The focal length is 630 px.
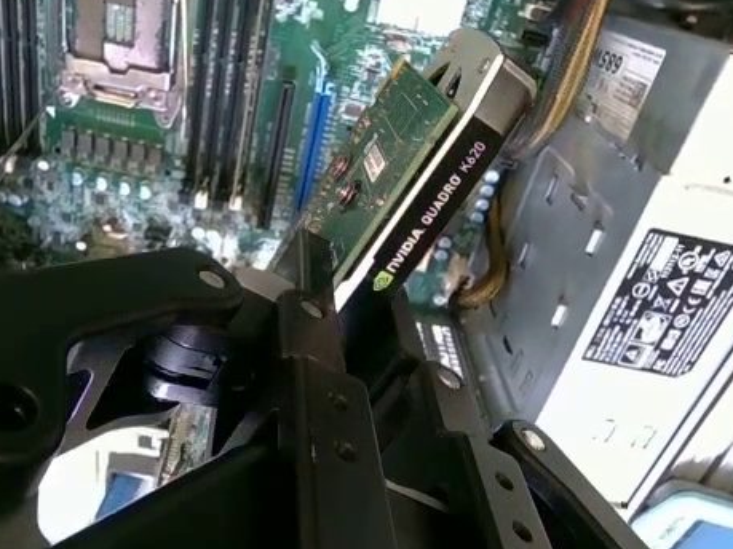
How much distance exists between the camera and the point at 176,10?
33.6cm

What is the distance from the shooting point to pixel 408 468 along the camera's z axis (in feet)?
0.350

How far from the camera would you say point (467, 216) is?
40.2cm

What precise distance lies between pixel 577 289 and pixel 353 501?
23.8 centimetres

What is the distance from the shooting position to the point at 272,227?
40.2cm

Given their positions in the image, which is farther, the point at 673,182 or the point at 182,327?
the point at 673,182

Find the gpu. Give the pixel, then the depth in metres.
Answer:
(425, 173), 0.133 metres

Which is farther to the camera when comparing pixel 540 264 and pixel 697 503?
pixel 697 503

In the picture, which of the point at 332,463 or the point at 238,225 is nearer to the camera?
the point at 332,463

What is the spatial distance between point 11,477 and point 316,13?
327mm

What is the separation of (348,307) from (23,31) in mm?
304

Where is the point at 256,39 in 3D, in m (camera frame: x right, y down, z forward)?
(-0.060, -0.128, 0.346)

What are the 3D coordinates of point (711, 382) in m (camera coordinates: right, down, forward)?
(0.154, 0.048, 0.290)

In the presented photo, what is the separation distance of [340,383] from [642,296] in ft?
0.678

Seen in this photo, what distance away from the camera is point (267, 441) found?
0.297ft

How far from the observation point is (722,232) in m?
0.256

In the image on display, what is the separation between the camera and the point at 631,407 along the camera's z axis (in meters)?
0.296

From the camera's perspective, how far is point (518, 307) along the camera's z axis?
34.8 cm
